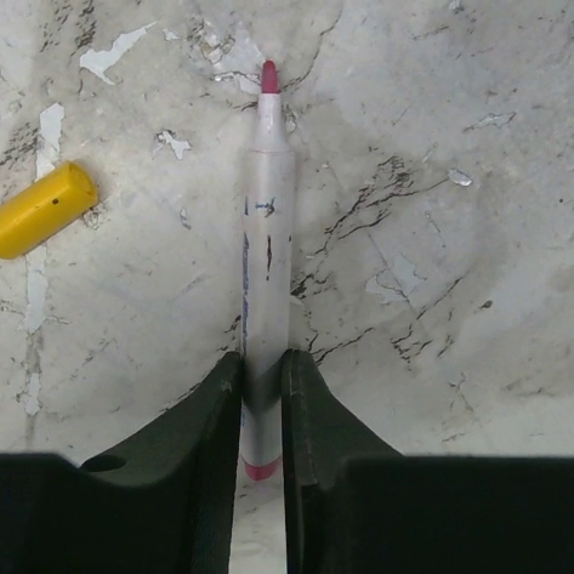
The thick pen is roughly 1.2 centimetres across.
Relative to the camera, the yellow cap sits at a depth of 12.9 centimetres.
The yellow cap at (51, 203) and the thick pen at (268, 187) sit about 5.4 centimetres from each other.
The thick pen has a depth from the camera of 13.0 centimetres.
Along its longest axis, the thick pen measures 11.1 centimetres.
